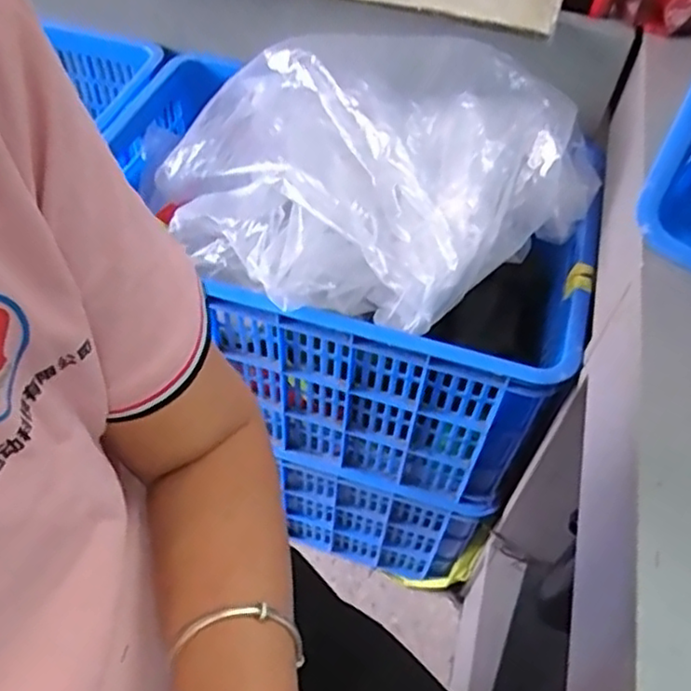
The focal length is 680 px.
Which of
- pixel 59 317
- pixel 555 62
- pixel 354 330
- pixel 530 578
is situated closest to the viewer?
pixel 59 317

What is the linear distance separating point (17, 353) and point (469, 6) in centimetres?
70.9

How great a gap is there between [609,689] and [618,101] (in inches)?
26.14

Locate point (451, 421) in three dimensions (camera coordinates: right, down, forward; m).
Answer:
(0.117, 0.084, 0.747)

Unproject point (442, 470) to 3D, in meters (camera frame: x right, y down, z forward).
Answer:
(0.122, 0.157, 0.847)

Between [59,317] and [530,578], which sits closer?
[59,317]

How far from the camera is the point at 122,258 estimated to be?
271 mm

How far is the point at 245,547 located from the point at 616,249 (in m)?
0.78

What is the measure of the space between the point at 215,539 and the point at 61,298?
145 mm

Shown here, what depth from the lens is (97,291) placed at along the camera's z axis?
25.9 cm

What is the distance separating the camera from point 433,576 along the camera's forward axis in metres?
1.07

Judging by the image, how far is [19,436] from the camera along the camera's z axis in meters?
0.23

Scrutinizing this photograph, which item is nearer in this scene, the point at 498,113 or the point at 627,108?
the point at 498,113

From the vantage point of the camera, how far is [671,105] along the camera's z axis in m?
0.80

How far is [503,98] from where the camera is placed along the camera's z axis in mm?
716

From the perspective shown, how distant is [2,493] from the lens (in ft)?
0.77

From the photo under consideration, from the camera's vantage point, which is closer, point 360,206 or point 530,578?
point 360,206

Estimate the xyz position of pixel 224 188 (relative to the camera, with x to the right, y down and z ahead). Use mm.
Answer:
(-139, -181, 782)

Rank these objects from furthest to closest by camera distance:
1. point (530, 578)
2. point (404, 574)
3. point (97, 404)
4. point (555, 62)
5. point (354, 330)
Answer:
point (404, 574)
point (530, 578)
point (555, 62)
point (354, 330)
point (97, 404)

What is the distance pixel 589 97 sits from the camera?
31.86 inches

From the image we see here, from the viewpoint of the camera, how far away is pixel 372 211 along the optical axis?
0.68 meters

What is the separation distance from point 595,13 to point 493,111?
23.5 cm

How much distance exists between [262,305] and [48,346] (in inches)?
17.60
